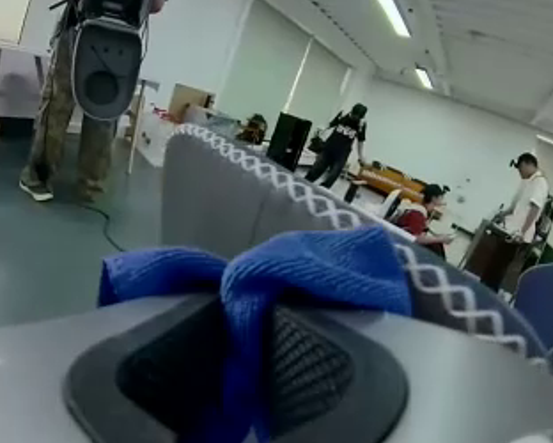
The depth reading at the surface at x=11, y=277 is 0.7 m.
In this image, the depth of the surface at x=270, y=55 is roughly 3.5 m.
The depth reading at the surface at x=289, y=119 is 4.0 m.
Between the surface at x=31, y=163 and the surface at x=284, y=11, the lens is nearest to the surface at x=31, y=163.
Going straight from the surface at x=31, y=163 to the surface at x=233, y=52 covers 2.8 m.
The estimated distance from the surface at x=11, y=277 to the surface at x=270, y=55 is 4.0 m.
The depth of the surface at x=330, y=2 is 3.0 m.
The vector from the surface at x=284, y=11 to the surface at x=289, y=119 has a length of 1.7 m.
